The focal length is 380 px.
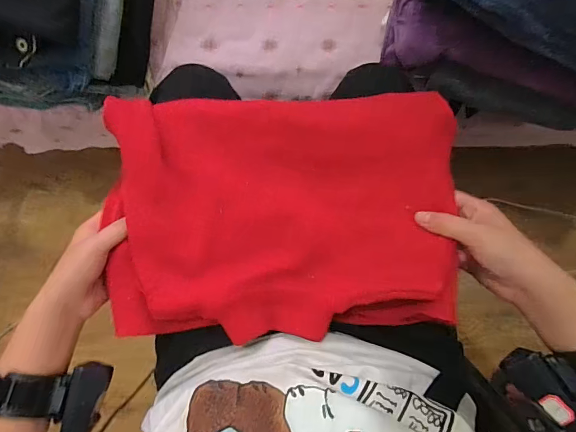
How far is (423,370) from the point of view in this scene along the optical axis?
1.301 ft

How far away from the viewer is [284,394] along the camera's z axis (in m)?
0.33

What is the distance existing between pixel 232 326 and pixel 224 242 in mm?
87

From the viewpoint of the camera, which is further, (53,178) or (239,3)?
(53,178)

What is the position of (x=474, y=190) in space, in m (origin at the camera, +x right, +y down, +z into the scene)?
(0.529, -0.073, 1.100)

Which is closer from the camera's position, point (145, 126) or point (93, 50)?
point (145, 126)

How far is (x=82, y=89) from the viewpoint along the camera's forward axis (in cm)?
49.5

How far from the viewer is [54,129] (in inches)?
27.15

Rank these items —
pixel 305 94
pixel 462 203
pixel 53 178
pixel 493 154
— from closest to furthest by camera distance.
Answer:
1. pixel 462 203
2. pixel 305 94
3. pixel 53 178
4. pixel 493 154

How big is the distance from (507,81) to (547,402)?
403 mm

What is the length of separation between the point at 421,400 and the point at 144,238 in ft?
0.98

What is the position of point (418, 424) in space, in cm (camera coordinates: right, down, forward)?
(10.8, 17.2, 32.0)

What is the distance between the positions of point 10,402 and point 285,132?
1.191 ft

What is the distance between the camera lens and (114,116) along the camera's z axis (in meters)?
0.40

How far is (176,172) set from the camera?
0.41 m

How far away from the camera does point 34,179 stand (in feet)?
3.05

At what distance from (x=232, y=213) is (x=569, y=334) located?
0.33m

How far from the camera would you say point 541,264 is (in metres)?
0.34

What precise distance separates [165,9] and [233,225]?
0.41 metres

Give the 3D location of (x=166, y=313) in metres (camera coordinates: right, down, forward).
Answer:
(-0.120, 0.096, 0.376)

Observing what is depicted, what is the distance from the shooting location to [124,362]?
2.843 ft

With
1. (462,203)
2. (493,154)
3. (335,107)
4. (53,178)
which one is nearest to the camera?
(462,203)

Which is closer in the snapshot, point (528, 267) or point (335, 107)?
point (528, 267)
